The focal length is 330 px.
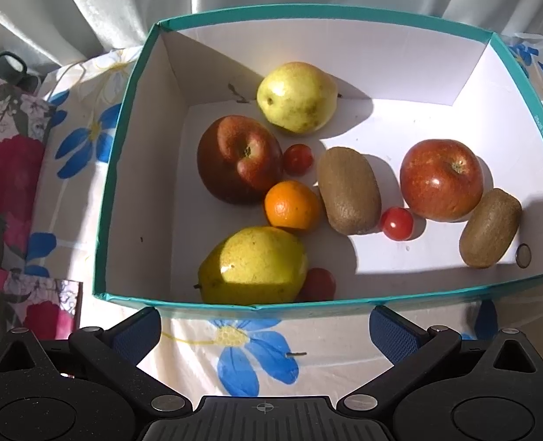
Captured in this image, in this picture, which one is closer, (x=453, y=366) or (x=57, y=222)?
(x=453, y=366)

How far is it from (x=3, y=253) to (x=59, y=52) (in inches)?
10.67

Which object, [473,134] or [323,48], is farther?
[473,134]

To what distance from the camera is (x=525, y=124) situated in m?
0.189

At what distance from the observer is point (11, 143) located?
0.817ft

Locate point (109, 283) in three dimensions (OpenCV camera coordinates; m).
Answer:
(-0.082, 0.032, 0.149)

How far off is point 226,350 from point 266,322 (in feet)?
0.120

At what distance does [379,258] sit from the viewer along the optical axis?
0.245m

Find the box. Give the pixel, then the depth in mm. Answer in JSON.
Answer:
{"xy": [123, 159], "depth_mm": 174}

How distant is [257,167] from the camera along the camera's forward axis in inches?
8.95

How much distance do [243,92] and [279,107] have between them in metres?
0.066

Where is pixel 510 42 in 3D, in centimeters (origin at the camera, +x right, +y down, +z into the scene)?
(36.9, -27.6, 34.3)

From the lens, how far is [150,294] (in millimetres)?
204

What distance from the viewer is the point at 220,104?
0.303 meters

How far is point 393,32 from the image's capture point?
0.715 feet

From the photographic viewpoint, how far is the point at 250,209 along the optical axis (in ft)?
0.864

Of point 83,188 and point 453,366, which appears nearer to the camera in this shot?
point 453,366

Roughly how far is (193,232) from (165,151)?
0.229ft
